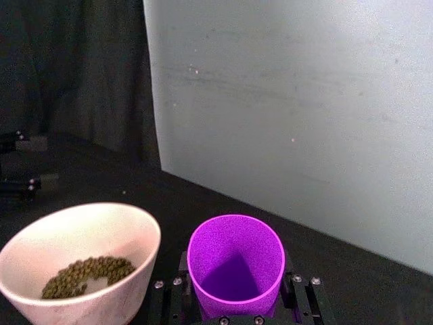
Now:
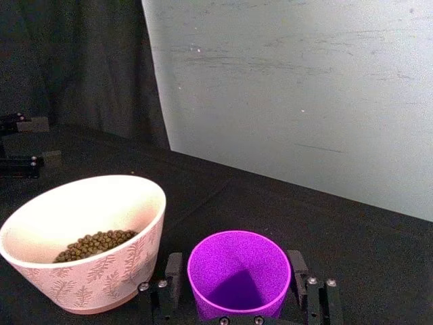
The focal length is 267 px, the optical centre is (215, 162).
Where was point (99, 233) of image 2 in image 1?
[90, 258]
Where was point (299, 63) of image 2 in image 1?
[292, 96]
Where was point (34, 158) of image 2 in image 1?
[31, 181]
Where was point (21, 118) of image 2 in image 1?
[21, 137]
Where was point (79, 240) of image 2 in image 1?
[70, 265]
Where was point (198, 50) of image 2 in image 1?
[196, 71]
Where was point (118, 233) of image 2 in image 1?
[109, 260]
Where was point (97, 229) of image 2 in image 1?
[88, 254]
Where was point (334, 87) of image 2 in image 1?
[324, 121]
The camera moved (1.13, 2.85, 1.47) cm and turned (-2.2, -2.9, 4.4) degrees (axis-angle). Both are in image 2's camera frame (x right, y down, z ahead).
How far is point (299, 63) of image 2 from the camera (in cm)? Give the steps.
Same point in image 1: (292, 96)
Lens distortion: small
Without the rotation = (292, 96) rotated by (2.2, 2.9, -4.4) degrees = (302, 77)
Shift in y = 77 − 63 = 14 px
Pixels from centre = 77 − 162 = -85 px
Depth = (focal length × move down − pixels from centre × move ahead) / shift = (267 × 2.85 − (-85) × 1.47) / 14 = (760.95 − (-124.95)) / 14 = 885.9 / 14 = 63.3 cm
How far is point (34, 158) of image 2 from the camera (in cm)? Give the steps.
Same point in image 1: (31, 181)
Lens distortion: small
Without the rotation = (31, 181) rotated by (2.2, 2.9, -4.4) degrees = (52, 183)
Shift in y = 183 − 158 = 25 px
Pixels from centre = 183 − 162 = 21 px
Depth = (focal length × move down − pixels from centre × move ahead) / shift = (267 × 2.85 − 21 × 1.47) / 25 = (760.95 − 30.87) / 25 = 730.08 / 25 = 29.2 cm
